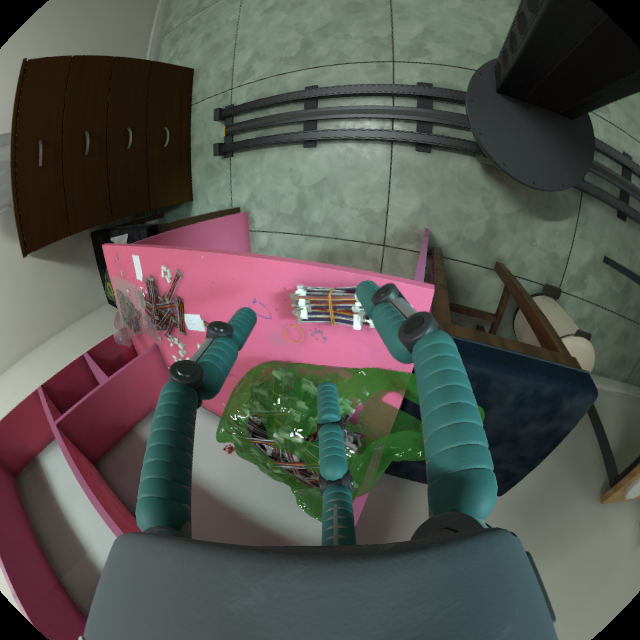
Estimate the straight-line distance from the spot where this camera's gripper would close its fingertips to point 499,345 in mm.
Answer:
328

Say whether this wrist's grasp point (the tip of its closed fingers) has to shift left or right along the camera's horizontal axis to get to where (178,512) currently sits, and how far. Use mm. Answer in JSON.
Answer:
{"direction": "left", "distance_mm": 31}

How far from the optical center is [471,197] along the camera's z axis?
743mm

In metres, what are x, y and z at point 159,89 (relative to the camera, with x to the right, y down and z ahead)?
(-0.841, -1.208, 0.729)

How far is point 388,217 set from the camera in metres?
0.92

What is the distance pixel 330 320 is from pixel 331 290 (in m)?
0.04

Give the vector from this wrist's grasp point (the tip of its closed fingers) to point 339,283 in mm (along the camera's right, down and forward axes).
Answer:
(28, -60, 143)

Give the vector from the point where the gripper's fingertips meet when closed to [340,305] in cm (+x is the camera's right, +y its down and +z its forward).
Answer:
(2.8, -3.2, 12.9)

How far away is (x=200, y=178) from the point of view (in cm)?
117.9

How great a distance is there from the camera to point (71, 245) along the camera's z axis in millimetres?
931

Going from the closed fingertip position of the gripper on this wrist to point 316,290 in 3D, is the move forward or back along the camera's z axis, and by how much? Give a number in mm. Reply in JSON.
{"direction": "forward", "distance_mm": 150}

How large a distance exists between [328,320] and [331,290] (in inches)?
1.51

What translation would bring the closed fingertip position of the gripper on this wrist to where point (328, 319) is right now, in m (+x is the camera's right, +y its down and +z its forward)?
(0.015, -0.016, 0.146)

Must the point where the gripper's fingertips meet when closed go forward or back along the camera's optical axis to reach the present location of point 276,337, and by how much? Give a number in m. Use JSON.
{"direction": "forward", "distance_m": 0.233}

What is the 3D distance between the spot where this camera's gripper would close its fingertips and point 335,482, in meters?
0.09

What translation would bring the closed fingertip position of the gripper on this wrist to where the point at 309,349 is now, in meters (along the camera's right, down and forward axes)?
(-0.011, 0.029, 0.215)

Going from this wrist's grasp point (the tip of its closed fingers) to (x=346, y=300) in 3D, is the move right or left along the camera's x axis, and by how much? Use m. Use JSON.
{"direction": "right", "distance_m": 0.035}

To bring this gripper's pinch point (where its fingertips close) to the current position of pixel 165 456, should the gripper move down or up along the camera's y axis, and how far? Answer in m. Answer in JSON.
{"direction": "down", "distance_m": 0.023}

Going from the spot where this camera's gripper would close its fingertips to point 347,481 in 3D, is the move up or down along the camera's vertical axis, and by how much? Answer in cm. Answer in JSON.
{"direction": "down", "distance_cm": 7.2}

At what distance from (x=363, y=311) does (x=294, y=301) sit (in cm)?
9.0
